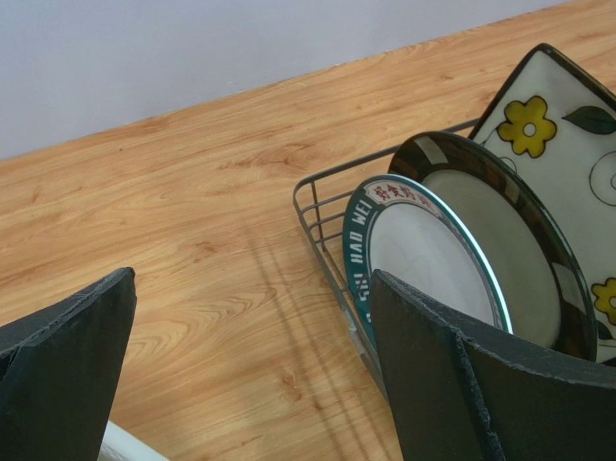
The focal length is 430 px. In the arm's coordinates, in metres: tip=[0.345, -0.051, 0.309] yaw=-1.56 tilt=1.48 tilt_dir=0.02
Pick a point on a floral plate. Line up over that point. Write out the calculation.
Floral plate: pixel (578, 145)
Going straight down, the gripper lands at: (278, 431)
Error right in the picture: about 0.233 m
Error up in the picture: about 0.162 m
Picture right, in the arm's axes = (cos(yaw), sin(yaw)) = (cos(-1.56), sin(-1.56)) = (0.011, -1.000)
Picture up, in the arm's axes = (-sin(yaw), cos(yaw)) = (1.000, 0.011)
Move = error right * picture right + error up * picture up = 0.233 * (0.011, -1.000) + 0.162 * (1.000, 0.011) = (0.165, -0.231) m
New position = tip + move = (0.345, -0.051) + (0.165, -0.231) = (0.510, -0.282) m
Length of the move = sqrt(0.165^2 + (-0.231)^2) = 0.284 m
Lined up before the move (within 0.02 m)? 0.284 >= 0.02, so no
